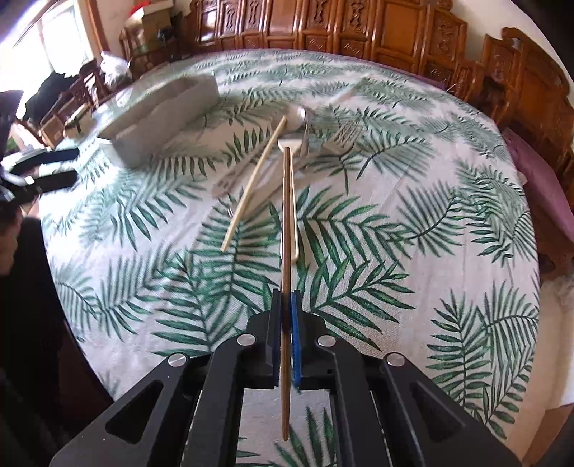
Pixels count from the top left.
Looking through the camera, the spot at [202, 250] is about 17.1 cm away.
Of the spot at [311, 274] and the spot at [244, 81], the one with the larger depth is the spot at [244, 81].
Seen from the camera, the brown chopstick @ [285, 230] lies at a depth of 15.0 cm.
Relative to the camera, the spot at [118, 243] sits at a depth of 18.0 cm.
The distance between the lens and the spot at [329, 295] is 14.7 cm.
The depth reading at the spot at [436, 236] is 16.4 cm.
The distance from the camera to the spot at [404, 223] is 17.2 cm.
